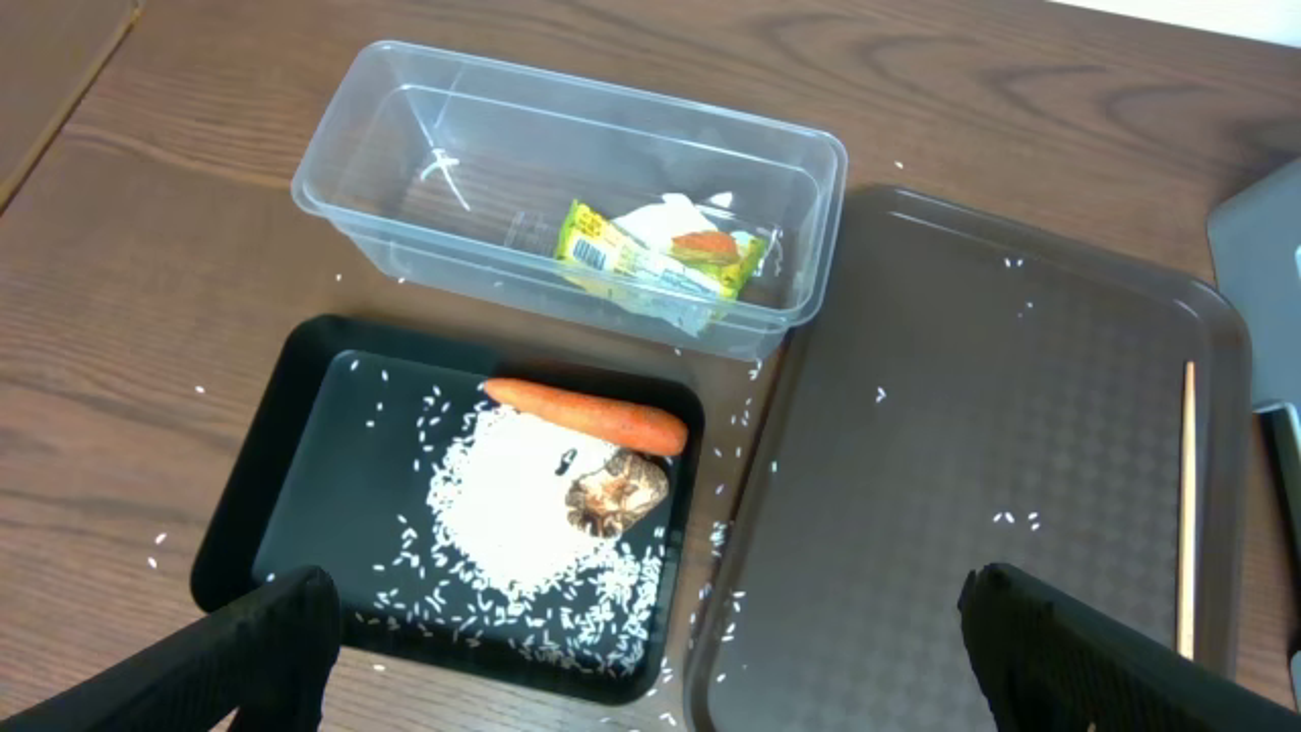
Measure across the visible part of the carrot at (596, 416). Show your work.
Physical size ≈ 13.5 cm
Edges: (485, 389), (686, 439)
Size in the image = √((686 - 485)² + (439 - 389)²) = 207 px
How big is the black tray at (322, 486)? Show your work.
Physical size ≈ 27.6 cm
Edges: (241, 455), (680, 552)
Size in the image = √((680 - 241)² + (552 - 455)²) = 450 px
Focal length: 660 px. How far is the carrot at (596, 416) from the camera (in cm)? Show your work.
Depth = focal length · physical size / size in the image = 660 · 13.5 / 207 = 43.0 cm
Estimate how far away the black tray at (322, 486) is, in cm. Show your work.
Depth = focal length · physical size / size in the image = 660 · 27.6 / 450 = 40.5 cm
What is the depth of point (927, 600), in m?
0.403
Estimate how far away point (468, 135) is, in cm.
49.0
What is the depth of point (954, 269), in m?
0.479
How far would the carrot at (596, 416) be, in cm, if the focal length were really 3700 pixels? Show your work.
Depth = focal length · physical size / size in the image = 3700 · 13.5 / 207 = 241.3 cm
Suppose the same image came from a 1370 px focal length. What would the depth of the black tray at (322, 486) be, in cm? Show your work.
Depth = focal length · physical size / size in the image = 1370 · 27.6 / 450 = 84.0 cm
